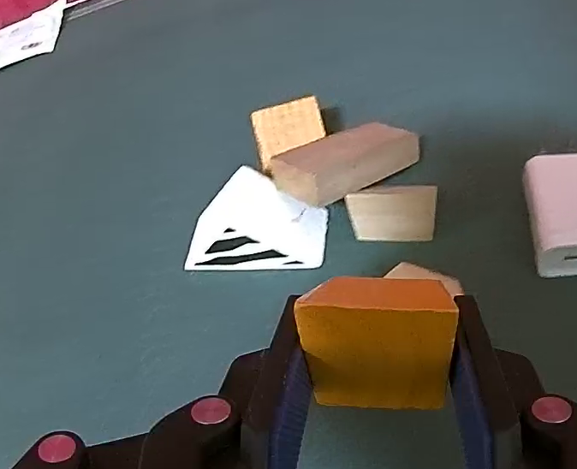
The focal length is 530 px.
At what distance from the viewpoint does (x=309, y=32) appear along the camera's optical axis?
1.081 feet

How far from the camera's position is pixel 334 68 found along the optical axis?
0.295 metres

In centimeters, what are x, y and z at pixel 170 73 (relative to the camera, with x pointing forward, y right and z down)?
(33.9, -8.2, -10.6)

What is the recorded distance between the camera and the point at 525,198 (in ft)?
0.660

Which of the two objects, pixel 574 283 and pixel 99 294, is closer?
pixel 574 283

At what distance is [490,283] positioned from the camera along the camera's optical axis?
18.1 cm

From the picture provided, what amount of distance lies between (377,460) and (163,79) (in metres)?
0.274

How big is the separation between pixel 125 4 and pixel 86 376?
0.376m

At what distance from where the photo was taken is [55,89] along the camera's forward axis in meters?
0.373

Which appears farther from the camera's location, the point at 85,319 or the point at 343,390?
the point at 85,319

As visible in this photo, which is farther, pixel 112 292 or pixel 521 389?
pixel 112 292

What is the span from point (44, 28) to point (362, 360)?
489 millimetres

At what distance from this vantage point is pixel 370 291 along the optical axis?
0.105m

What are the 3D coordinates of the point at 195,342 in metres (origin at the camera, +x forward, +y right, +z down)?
(0.198, -0.036, 0.042)

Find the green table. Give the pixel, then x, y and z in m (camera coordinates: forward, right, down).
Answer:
(39,341), at (0.216, -0.113, 0.050)

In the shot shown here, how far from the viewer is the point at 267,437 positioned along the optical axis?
8.2 centimetres

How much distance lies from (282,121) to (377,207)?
6.3cm

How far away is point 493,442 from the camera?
74mm

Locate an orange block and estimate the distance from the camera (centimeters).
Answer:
[373, 351], 10.0 centimeters
